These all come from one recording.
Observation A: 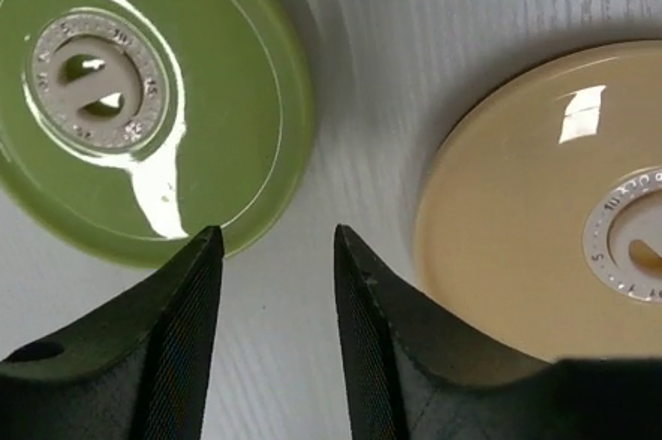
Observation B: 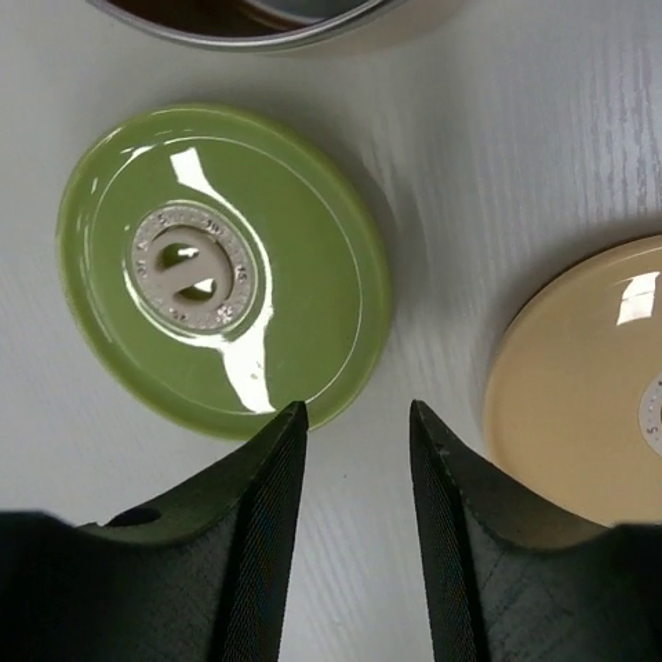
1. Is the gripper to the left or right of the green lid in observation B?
right
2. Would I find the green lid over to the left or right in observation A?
left
